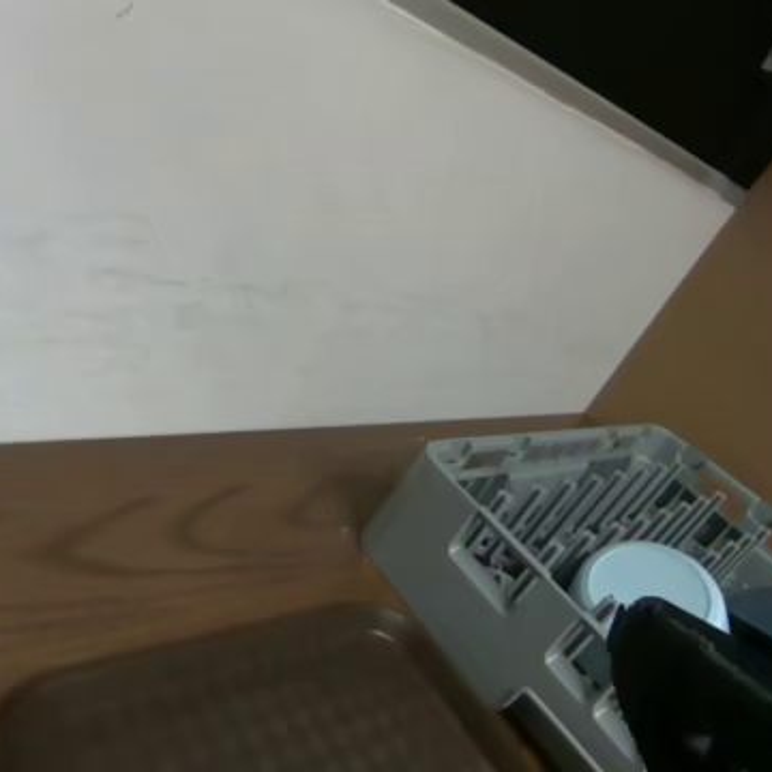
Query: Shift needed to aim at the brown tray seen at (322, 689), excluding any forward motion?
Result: right: 1.9 centimetres, down: 28.8 centimetres
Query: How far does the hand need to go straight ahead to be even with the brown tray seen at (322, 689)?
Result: 23.4 centimetres
